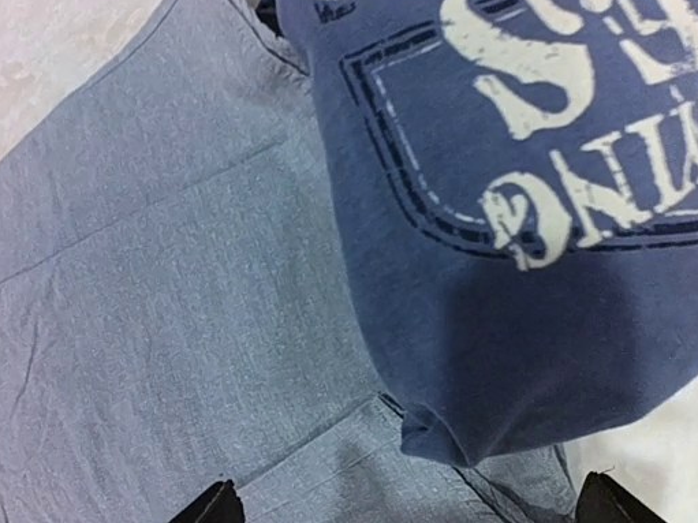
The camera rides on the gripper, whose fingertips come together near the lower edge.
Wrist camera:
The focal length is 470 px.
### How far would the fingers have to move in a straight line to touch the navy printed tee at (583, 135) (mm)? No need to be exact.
86 millimetres

